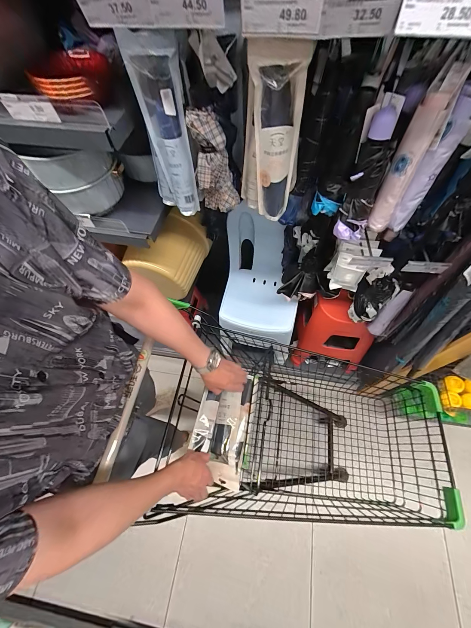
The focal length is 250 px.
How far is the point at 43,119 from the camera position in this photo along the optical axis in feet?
1.58

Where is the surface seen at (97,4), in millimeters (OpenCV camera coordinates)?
(-186, -418, 347)

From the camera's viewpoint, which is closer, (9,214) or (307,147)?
(9,214)

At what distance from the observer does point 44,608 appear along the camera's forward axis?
96.7 centimetres

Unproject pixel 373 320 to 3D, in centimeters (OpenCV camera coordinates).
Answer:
(47.5, 2.4, 83.7)

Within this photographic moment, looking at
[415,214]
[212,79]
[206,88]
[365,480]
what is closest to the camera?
[212,79]

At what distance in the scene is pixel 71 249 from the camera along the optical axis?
29.2 centimetres

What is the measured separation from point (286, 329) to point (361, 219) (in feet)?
1.69

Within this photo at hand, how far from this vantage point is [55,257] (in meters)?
0.28

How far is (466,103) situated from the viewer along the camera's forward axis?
407 mm

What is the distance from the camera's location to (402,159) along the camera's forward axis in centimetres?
47.6

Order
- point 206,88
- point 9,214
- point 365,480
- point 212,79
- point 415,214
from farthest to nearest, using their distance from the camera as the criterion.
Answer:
point 365,480 → point 415,214 → point 206,88 → point 212,79 → point 9,214

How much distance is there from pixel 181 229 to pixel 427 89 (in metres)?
0.70

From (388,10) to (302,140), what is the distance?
0.969 feet

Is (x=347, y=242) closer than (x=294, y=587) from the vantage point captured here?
Yes

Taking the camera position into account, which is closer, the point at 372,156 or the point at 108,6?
the point at 108,6

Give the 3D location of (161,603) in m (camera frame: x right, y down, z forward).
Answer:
(-0.310, 1.231, 1.025)

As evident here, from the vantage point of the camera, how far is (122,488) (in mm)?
396

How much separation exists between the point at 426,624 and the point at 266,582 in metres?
0.62

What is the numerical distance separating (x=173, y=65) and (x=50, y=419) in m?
0.58

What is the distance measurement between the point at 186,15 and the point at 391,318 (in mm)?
856

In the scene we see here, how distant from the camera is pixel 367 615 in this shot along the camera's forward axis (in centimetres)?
96.3

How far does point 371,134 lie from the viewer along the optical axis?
1.498 feet
